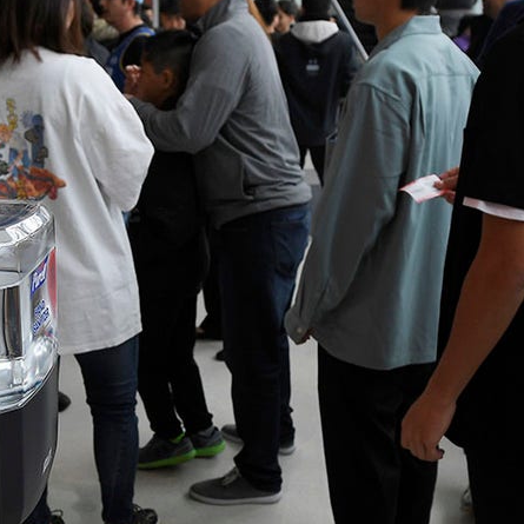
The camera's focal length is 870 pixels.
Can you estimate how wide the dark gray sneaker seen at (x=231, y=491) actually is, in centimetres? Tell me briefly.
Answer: About 11 centimeters, judging by the image.
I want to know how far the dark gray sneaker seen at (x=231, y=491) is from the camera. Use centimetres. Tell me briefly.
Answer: Around 268 centimeters.
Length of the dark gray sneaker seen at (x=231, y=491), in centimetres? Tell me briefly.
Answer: close to 27 centimeters
